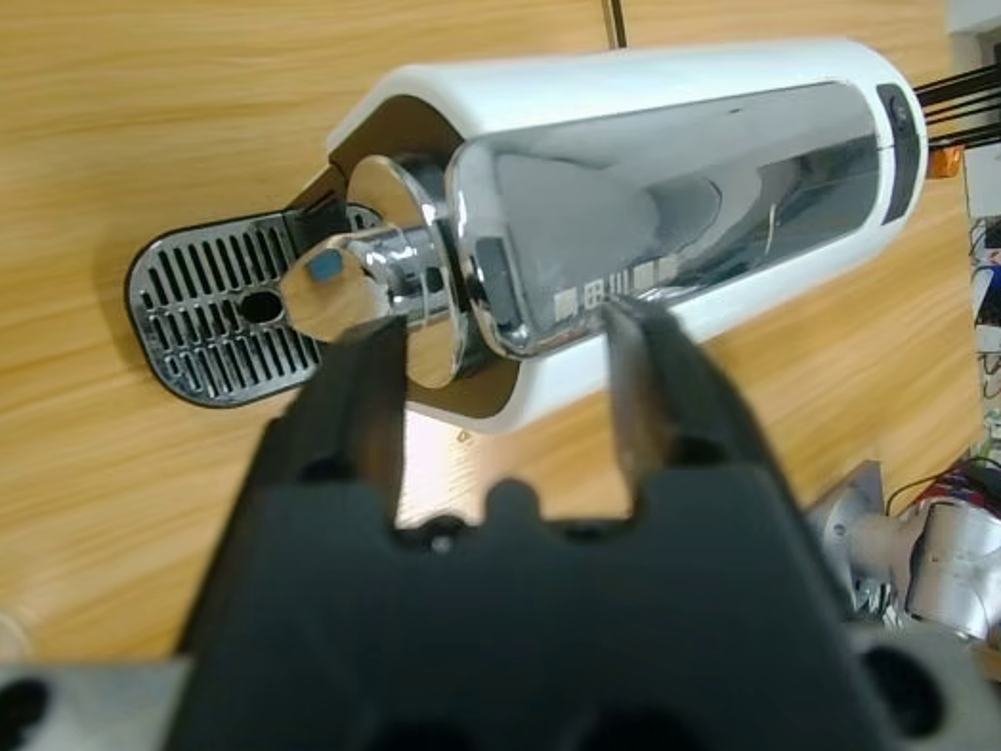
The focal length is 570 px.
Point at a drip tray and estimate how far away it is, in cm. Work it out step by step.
Pixel: (205, 306)
Opposite edges: (215, 225), (249, 401)
Size in the image = √((249 − 215)² + (401 − 225)²) = 179 px
Physical size ≈ 8.3 cm
Depth = focal length × physical size / size in the image = 570 × 8.3 / 179 = 26.4 cm
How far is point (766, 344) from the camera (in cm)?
53.2
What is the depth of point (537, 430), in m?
0.393
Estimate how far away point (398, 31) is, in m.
0.324
